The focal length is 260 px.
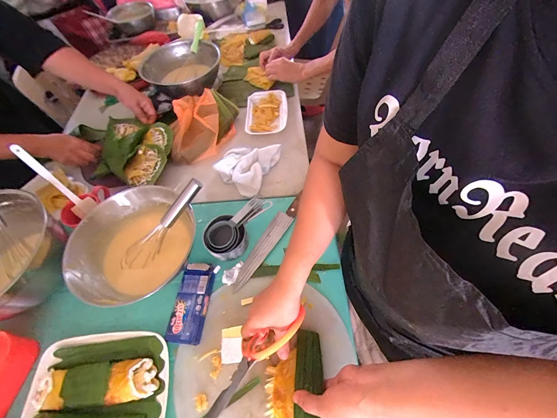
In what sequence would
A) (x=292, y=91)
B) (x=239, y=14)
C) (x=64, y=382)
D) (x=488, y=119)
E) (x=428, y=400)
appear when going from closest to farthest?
(x=488, y=119) → (x=428, y=400) → (x=64, y=382) → (x=292, y=91) → (x=239, y=14)

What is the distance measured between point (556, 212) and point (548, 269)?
34mm

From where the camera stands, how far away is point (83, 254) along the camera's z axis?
0.512 m

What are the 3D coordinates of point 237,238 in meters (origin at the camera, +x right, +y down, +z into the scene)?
(-0.085, 0.062, 0.527)

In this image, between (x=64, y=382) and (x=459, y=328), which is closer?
(x=459, y=328)

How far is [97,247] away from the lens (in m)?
0.537

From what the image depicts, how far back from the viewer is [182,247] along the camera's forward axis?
617mm

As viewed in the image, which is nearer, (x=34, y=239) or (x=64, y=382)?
(x=64, y=382)

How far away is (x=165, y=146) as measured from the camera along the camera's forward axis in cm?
68.0

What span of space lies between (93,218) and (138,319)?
22.8 centimetres

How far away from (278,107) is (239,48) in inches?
17.08

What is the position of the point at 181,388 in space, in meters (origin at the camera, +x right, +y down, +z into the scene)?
(-0.163, 0.302, 0.432)

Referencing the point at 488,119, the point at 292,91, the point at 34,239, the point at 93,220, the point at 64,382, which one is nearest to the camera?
the point at 488,119

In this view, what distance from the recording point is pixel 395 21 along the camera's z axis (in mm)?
190

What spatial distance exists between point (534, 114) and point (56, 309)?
75.3 centimetres

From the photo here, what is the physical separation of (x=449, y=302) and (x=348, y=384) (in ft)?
0.763

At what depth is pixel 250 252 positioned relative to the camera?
0.548m

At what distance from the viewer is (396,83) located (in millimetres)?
205

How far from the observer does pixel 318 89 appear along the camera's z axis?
138.9cm

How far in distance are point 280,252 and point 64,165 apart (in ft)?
1.968

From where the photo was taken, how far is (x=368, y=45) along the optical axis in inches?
8.47

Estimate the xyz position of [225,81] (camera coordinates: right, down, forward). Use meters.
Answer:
(-0.180, -0.430, 0.866)

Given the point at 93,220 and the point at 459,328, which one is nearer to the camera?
the point at 459,328
